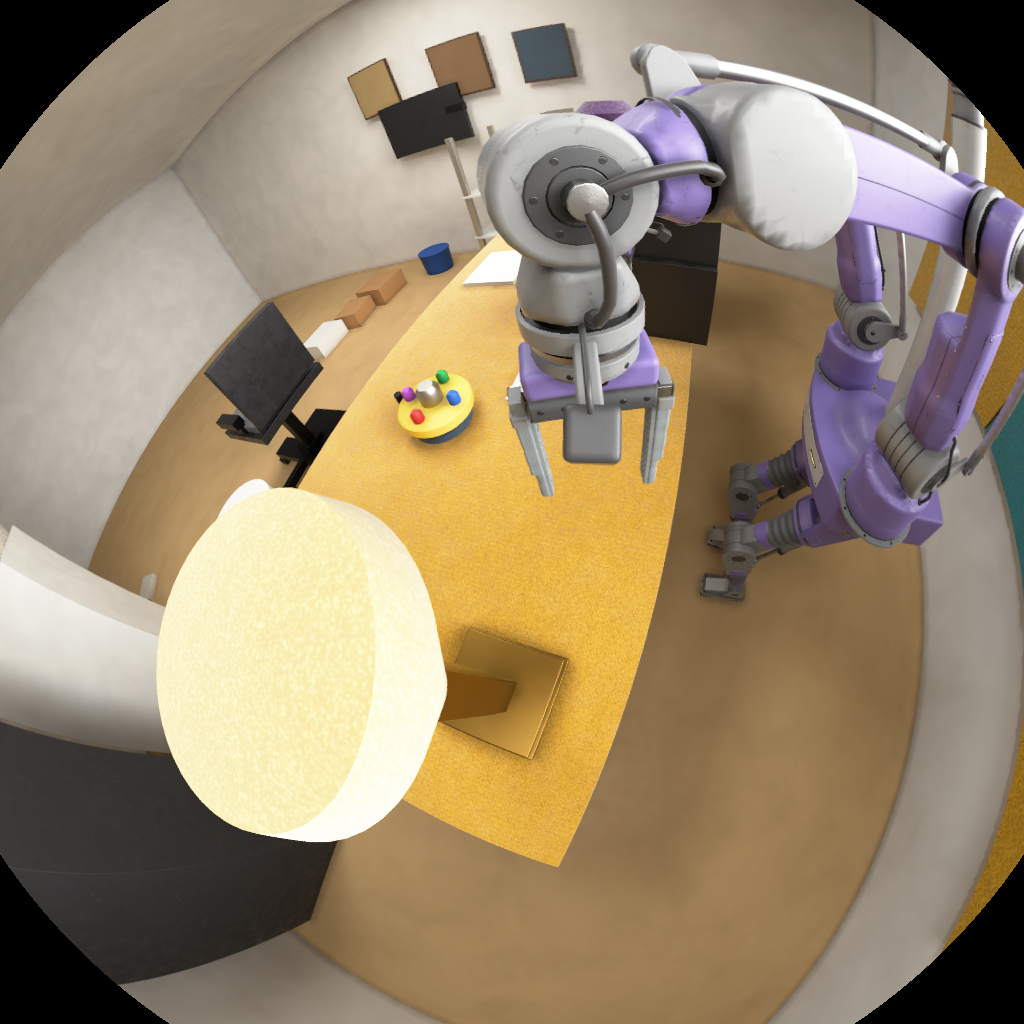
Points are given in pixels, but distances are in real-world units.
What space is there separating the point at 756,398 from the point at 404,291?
2961 millimetres

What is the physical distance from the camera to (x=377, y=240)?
311.9 centimetres

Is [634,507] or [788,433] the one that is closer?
[634,507]

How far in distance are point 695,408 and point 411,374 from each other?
133.1cm

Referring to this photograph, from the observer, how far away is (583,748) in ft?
1.55

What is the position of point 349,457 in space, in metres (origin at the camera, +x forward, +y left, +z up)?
(0.868, 0.409, 0.137)

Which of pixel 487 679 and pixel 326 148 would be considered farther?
pixel 326 148

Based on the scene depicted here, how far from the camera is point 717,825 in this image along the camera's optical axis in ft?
2.63

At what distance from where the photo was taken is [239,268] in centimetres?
377.9

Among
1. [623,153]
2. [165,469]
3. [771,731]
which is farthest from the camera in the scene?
[165,469]

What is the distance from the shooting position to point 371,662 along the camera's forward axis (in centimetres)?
10.7

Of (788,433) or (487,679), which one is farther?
(788,433)

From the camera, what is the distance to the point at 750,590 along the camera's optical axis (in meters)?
1.17

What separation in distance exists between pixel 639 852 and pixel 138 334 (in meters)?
6.73

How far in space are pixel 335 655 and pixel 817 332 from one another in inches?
114.58

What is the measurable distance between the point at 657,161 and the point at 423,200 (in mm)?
3873

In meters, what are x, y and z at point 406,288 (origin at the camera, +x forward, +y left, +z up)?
(2.903, 0.973, 2.060)

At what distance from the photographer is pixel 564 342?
16.2 cm

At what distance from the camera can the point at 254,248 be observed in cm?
339.2

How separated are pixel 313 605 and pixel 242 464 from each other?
2900mm

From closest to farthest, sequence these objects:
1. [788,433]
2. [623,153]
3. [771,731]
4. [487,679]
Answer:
1. [623,153]
2. [487,679]
3. [771,731]
4. [788,433]

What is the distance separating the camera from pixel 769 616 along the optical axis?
1105 millimetres

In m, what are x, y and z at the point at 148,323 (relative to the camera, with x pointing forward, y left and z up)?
(2.798, 4.912, 2.547)
